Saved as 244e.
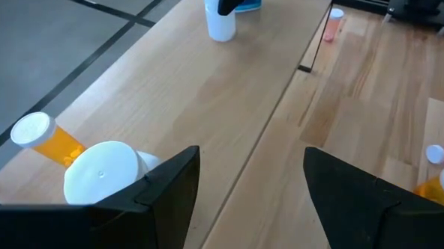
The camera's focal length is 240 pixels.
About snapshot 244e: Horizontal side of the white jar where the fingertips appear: right
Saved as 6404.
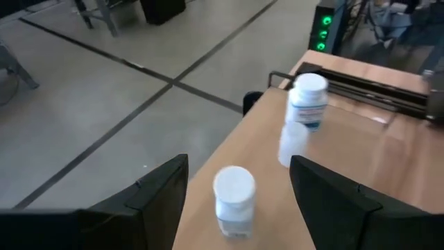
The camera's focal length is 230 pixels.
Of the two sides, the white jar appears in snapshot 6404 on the right.
